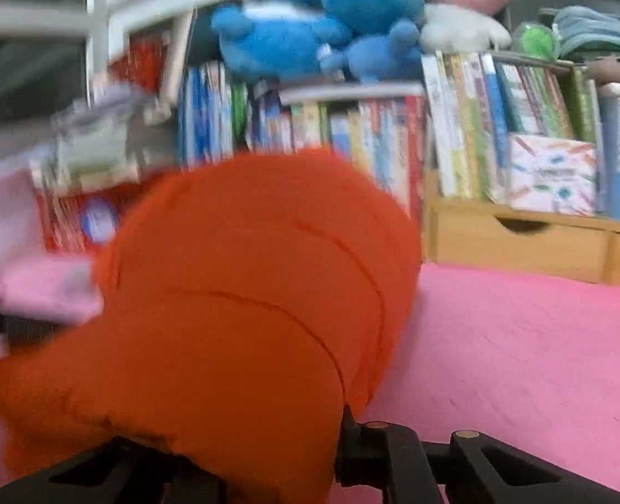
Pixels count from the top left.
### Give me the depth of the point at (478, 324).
0.354 m

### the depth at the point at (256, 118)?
0.570 m

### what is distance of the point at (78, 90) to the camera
0.802 m

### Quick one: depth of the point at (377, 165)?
0.551 m

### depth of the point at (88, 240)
0.680 m

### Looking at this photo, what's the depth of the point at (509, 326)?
0.349 m

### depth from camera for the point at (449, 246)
0.498 m

